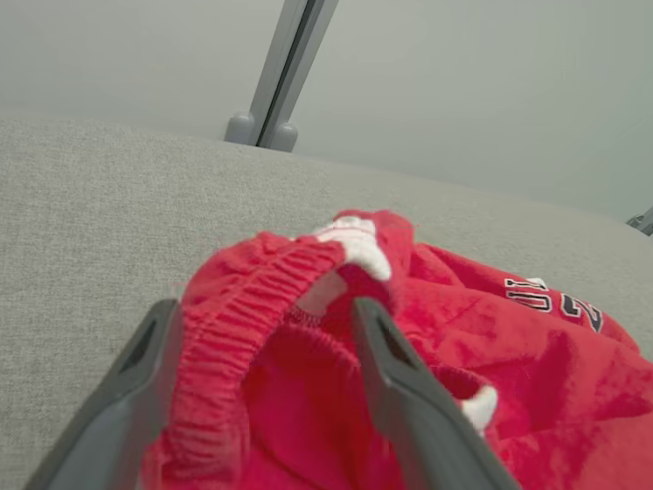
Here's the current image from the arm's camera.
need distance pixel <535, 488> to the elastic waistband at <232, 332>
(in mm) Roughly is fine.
139 millimeters

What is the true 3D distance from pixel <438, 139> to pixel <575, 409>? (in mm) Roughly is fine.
653 millimeters

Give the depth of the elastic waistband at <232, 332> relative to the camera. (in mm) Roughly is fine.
110 millimeters

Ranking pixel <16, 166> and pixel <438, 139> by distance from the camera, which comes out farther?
pixel <438, 139>

